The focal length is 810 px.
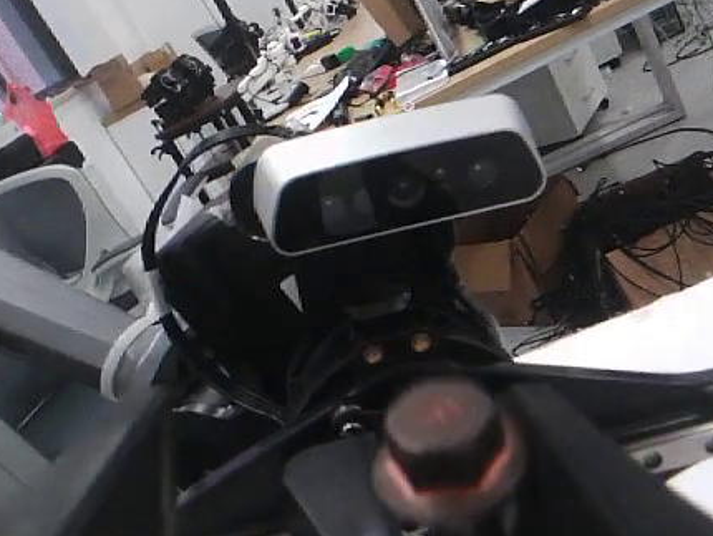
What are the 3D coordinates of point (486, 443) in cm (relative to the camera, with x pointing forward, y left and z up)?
(9.3, -1.4, -2.0)

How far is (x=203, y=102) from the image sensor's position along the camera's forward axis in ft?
8.852

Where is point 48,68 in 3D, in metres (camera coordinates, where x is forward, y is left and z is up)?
(4.388, 1.687, 1.091)

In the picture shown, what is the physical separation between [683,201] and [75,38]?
3.905 meters

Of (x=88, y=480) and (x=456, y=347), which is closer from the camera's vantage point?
(x=88, y=480)

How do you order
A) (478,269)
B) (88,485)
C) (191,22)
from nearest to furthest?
1. (88,485)
2. (478,269)
3. (191,22)

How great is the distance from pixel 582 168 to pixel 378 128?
2.811 m

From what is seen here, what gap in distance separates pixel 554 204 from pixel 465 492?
2132 millimetres

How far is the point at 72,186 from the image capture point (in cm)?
234.2

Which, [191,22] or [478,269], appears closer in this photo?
[478,269]

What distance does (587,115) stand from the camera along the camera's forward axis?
10.149 ft

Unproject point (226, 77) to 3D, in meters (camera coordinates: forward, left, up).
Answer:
(3.327, 0.540, 0.792)

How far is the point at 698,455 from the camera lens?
200 mm

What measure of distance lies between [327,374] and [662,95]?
2989 mm

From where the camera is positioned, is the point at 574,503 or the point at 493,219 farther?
the point at 493,219

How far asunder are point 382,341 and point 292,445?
1.37 inches

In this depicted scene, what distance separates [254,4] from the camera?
4.441m

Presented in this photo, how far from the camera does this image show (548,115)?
9.894 ft

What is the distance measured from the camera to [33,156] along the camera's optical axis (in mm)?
3015

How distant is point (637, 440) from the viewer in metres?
0.202

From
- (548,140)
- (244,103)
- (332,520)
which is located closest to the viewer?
(332,520)

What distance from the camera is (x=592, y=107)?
10.325ft

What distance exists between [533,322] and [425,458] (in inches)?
82.89
